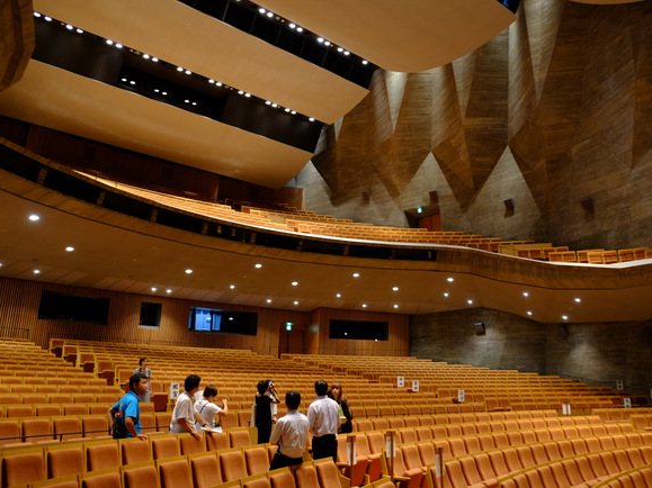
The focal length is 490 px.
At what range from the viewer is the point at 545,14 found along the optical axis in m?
14.4

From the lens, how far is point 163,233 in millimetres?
11055

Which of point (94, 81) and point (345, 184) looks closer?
point (94, 81)

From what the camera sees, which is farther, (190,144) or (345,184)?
(345,184)

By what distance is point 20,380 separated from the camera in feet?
21.1

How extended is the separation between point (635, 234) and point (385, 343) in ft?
30.6

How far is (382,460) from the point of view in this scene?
417 cm

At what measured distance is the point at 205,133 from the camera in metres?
15.7

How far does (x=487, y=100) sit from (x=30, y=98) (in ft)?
45.2

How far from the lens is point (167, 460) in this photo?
3.21m

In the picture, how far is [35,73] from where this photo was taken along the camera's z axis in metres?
12.6

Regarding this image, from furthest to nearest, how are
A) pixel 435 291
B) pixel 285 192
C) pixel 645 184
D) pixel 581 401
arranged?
1. pixel 285 192
2. pixel 435 291
3. pixel 645 184
4. pixel 581 401

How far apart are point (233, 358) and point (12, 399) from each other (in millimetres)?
7628

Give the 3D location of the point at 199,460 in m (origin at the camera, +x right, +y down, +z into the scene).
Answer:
(-0.86, 1.47, 3.37)

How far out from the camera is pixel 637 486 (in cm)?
406

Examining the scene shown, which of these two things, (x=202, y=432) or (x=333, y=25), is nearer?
(x=202, y=432)

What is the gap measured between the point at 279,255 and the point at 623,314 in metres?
9.01

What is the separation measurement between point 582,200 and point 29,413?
45.0ft

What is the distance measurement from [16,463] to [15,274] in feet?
37.0

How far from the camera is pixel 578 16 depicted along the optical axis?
44.5 feet

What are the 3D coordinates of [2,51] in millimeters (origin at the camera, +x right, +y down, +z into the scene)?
(-3216, -1922, 4959)

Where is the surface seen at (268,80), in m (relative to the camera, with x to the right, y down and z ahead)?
(-1.67, -4.77, 14.39)

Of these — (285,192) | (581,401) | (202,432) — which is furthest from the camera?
(285,192)
